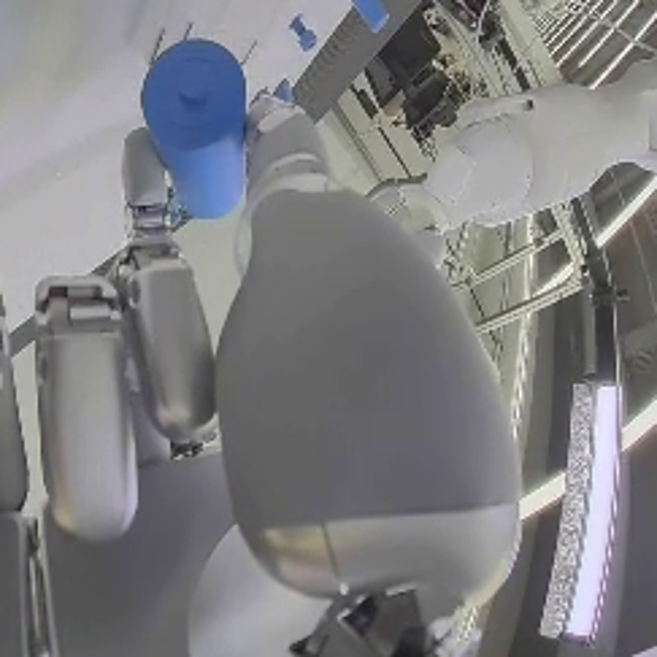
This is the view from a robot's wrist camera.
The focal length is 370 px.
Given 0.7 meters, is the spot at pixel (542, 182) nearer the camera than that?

Yes.

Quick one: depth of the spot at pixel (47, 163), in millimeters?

137

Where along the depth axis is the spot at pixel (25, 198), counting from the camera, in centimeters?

14.2

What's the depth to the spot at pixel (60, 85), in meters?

0.104

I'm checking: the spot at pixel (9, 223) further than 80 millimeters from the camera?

Yes.

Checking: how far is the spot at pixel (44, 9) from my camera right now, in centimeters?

7.1

